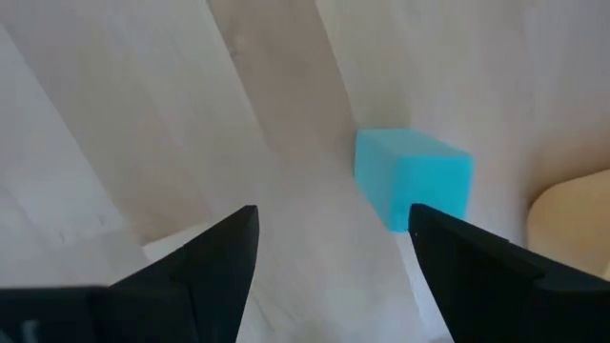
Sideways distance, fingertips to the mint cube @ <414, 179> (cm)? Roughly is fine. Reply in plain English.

The left-right offset of the mint cube @ <414, 179> with respect to the end effector is 3 centimetres right.

